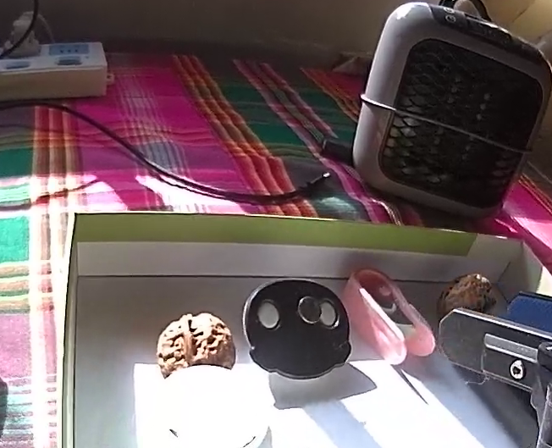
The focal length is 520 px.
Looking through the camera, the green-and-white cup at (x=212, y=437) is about 5 inches away.
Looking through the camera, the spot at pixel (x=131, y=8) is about 21 inches away.
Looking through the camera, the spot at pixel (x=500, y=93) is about 12 inches away.
